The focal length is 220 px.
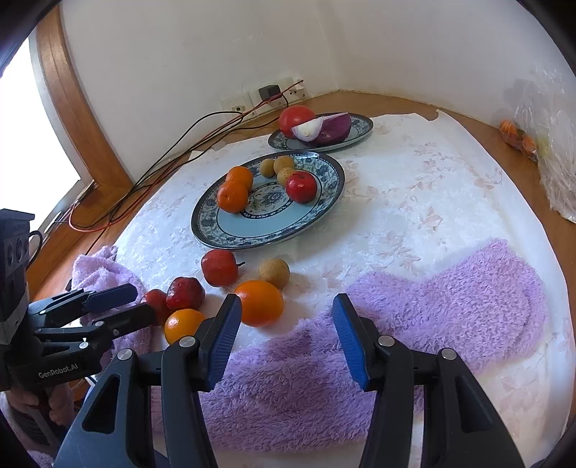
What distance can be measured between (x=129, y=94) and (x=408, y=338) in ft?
2.341

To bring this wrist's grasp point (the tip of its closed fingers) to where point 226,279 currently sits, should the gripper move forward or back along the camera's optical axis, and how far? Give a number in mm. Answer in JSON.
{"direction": "forward", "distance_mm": 38}

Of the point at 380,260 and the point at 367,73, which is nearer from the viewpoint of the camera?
the point at 380,260

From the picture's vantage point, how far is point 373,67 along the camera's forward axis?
45.8 centimetres

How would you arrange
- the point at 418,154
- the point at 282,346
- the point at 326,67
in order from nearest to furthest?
the point at 282,346, the point at 418,154, the point at 326,67

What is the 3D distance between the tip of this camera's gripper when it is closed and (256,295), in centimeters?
2.1

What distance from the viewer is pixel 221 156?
41.6cm

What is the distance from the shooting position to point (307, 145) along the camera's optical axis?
0.282m

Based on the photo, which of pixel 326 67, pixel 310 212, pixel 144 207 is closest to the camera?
pixel 310 212

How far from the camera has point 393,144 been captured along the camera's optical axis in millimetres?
266

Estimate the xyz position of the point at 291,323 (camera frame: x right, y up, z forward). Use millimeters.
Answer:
(3, -54, 143)

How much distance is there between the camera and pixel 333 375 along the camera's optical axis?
0.096 meters

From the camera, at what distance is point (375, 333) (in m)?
0.081

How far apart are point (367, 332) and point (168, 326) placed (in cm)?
12.9

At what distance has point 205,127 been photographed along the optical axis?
54.3 centimetres

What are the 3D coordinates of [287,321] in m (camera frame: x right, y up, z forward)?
(0.000, -0.053, 0.144)

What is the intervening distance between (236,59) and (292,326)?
67.9cm

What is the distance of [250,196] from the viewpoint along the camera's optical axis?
10.18 inches

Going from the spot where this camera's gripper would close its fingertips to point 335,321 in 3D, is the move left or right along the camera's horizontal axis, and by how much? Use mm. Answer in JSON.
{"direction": "right", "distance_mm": 24}

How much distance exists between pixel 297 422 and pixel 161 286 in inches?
7.35

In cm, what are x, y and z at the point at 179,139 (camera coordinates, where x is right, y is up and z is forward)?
(-28.1, 27.1, 48.3)

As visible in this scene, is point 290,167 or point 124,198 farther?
point 124,198

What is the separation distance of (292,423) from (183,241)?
226 mm

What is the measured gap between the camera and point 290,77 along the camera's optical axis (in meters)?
0.519

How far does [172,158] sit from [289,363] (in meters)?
0.633

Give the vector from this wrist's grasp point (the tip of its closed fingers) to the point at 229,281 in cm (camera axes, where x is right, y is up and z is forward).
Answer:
(-4.7, 0.6, 4.1)
